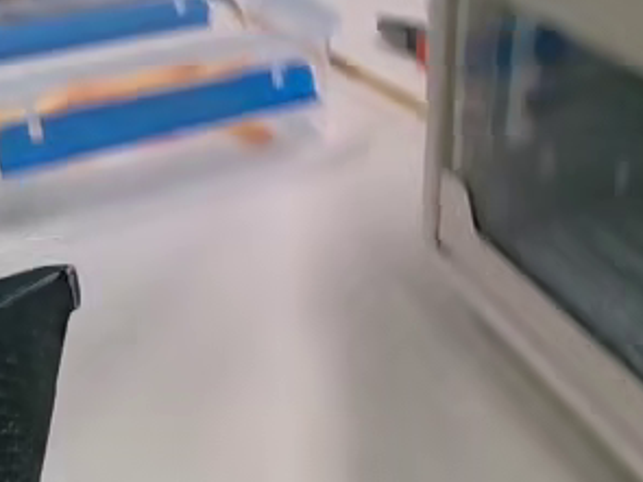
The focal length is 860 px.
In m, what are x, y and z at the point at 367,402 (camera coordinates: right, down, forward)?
(0.015, 0.054, 0.288)

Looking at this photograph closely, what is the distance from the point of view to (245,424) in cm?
28.3

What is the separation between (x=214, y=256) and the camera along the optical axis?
374 mm

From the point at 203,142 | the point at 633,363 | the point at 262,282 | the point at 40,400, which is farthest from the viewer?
the point at 203,142

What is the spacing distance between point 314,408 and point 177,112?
0.171m

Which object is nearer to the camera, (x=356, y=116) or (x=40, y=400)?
(x=40, y=400)

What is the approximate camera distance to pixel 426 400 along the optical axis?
0.286 metres

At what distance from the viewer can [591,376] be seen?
0.809 ft

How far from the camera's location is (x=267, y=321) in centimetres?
32.9

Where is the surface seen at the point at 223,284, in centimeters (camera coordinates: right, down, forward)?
(-4.0, 1.8, 35.5)

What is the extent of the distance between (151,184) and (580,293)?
237 millimetres

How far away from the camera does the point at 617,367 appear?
0.796ft

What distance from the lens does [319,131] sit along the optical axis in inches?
18.62

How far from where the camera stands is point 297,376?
30.1 cm

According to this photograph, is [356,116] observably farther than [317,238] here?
Yes

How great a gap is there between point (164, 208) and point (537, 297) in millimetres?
202

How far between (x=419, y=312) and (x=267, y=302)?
6.0 centimetres
